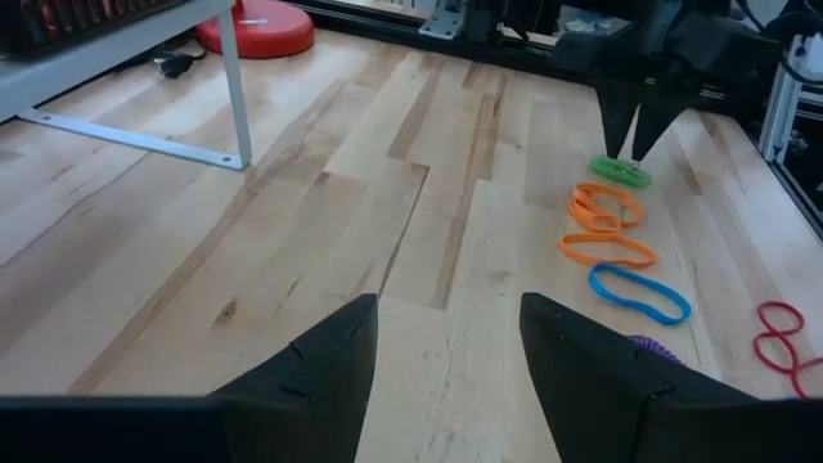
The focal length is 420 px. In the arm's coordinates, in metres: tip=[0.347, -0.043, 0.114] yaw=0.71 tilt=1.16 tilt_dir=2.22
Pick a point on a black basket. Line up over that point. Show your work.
Black basket: at (44, 25)
Going straight down, the gripper lands: below the image
Gap right in the image ≈ -0.159 m
Gap up in the image ≈ 0.109 m
Image right, in the arm's axes = (cos(yaw), sin(yaw)) = (cos(0.71), sin(0.71)) = (0.758, 0.652)
Image up, in the arm's axes = (-sin(yaw), cos(yaw)) = (-0.652, 0.758)
Move = gap right * image right + gap up * image up = -0.159 * (0.758, 0.652) + 0.109 * (-0.652, 0.758) = (-0.192, -0.021) m
New position = tip + move = (0.347, -0.043) + (-0.192, -0.021) = (0.155, -0.064) m
Distance to move = sqrt((-0.192)^2 + (-0.021)^2) = 0.193 m
Already lined up (within 0.02 m)? 0.193 >= 0.02, so no
